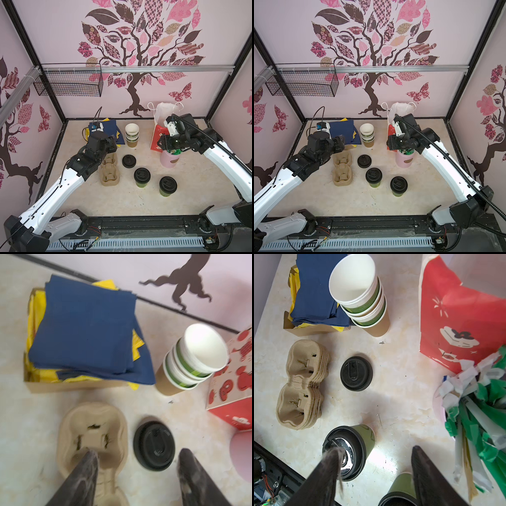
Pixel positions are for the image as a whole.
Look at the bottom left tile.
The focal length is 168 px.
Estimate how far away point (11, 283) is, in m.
0.414
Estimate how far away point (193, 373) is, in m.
0.290
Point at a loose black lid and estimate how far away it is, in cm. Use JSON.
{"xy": [154, 445], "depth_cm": 33.0}
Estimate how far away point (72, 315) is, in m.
0.377
